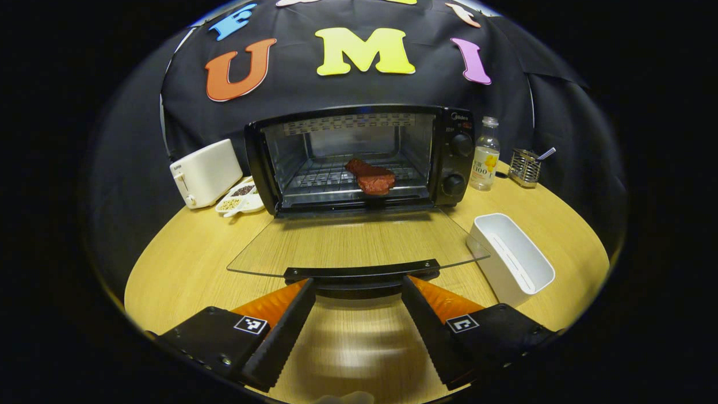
(1) Please give distance of the door handle at x=362, y=273 from the point at x=415, y=101.
Solution: 590 millimeters
(2) The point at x=352, y=239 vs the point at x=414, y=324, which is nearer the lens?
Solution: the point at x=414, y=324
(3) Tell me the distance from the viewpoint to the point at x=340, y=164.
Solution: 405 millimeters
(4) The point at x=333, y=281 is how far from the camera?
Solution: 146 millimeters
(5) What's the distance to the door handle at x=362, y=273 from the camera position?
Solution: 148 millimeters
(6) Judging from the image, how far is the point at x=232, y=303 from the point at x=221, y=158?
Solution: 442 millimeters
(7) depth from camera for the point at x=232, y=303
Solution: 150 millimeters
